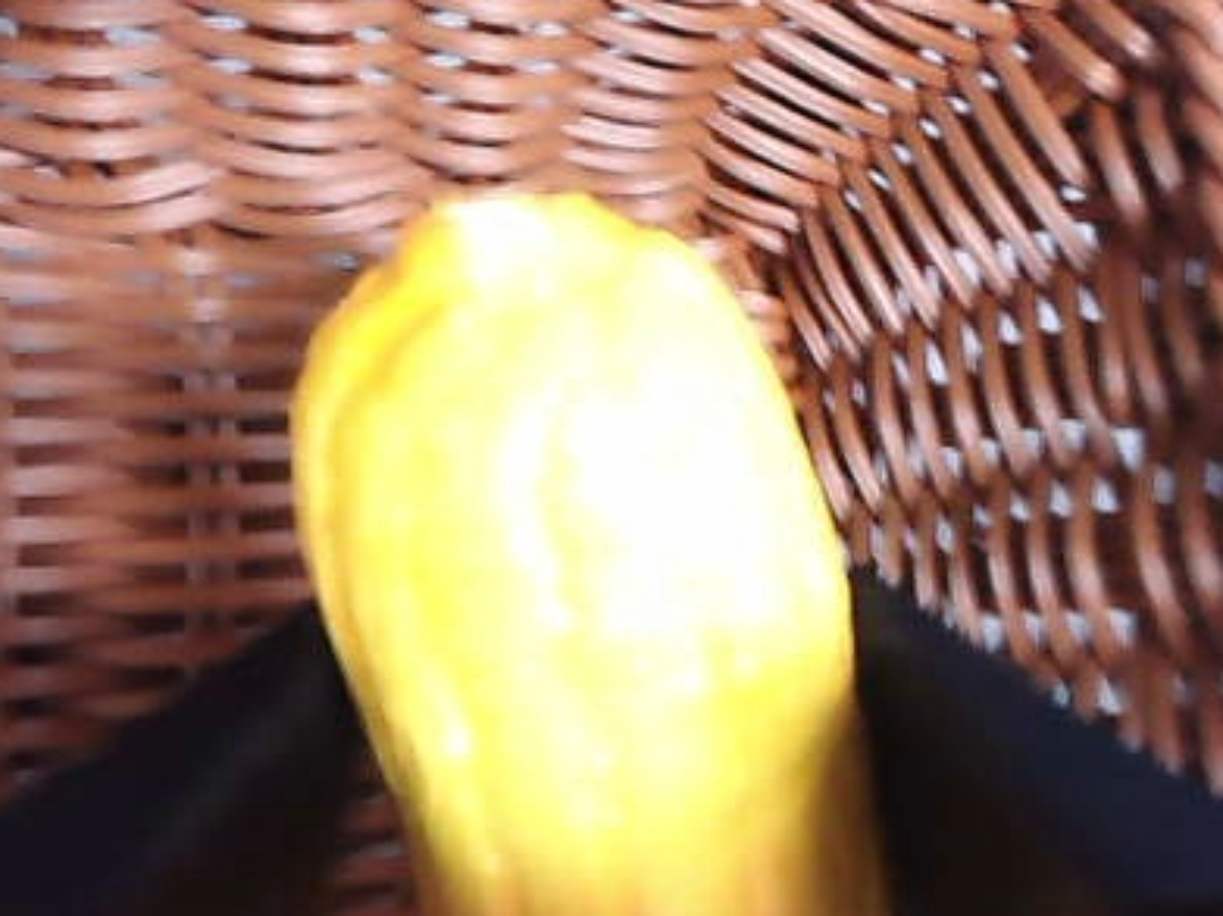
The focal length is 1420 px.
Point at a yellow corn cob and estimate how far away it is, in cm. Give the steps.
Pixel: (570, 611)
Edge pixels: (358, 697), (848, 611)
Apparent span = sqrt((848 - 358)**2 + (697 - 611)**2) = 497 px
Real span ~ 3.8 cm
Depth = focal length * real span / apparent span = 1420 * 3.8 / 497 = 10.9 cm
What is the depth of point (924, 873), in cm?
10.8
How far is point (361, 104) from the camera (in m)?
0.188
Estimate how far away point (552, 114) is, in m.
0.197
